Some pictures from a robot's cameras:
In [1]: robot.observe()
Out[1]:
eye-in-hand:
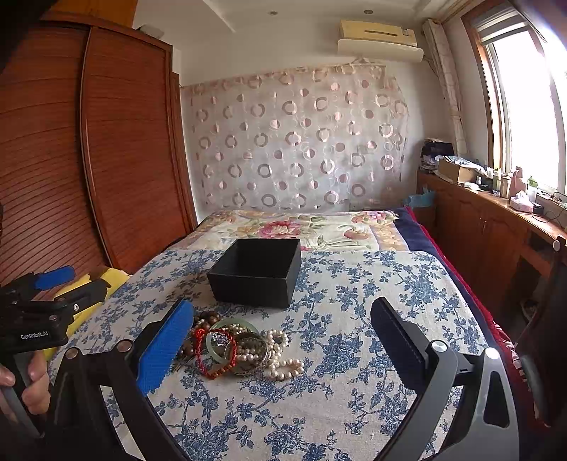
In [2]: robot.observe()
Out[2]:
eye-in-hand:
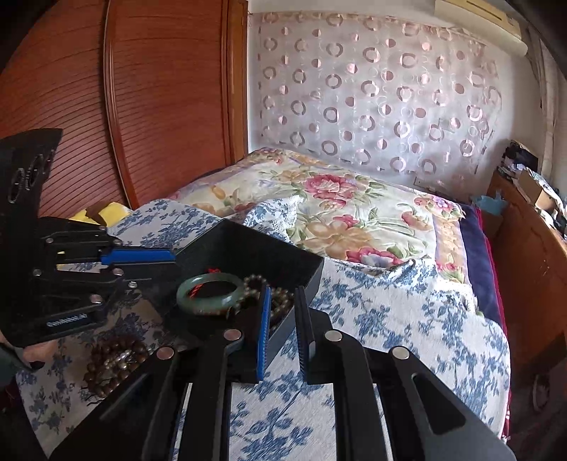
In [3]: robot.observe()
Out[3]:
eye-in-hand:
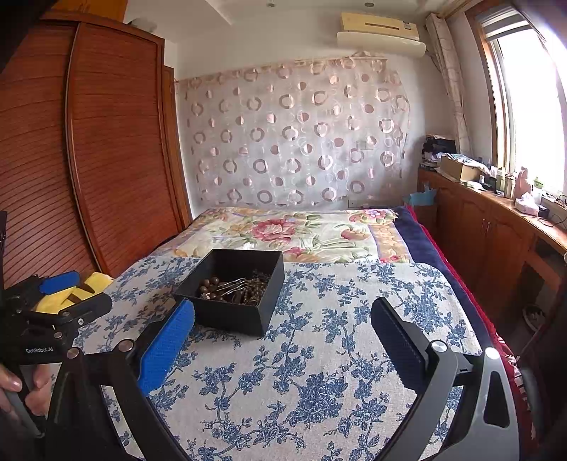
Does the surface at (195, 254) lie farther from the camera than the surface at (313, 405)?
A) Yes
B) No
A)

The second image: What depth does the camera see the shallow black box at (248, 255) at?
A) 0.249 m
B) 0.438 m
A)

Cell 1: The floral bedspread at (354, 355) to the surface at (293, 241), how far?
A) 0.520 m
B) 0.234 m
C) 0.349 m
B)

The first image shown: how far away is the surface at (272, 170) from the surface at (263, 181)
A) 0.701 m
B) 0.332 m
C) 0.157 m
C)

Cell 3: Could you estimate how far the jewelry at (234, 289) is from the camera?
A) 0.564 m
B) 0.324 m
B)

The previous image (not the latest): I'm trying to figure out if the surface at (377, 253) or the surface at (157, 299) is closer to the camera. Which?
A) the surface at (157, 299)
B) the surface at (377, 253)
A)

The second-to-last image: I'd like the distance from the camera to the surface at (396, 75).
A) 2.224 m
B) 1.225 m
B)

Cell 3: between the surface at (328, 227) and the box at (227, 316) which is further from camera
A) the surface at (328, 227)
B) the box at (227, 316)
A)

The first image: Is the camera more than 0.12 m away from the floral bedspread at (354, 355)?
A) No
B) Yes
B)

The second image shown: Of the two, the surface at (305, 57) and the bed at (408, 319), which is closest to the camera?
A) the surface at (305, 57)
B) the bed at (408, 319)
B)

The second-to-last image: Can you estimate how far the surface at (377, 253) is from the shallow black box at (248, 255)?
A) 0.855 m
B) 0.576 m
B)

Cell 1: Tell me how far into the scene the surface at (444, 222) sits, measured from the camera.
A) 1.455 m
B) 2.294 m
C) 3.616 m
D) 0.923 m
A)

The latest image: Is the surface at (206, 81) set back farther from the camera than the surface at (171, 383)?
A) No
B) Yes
B)

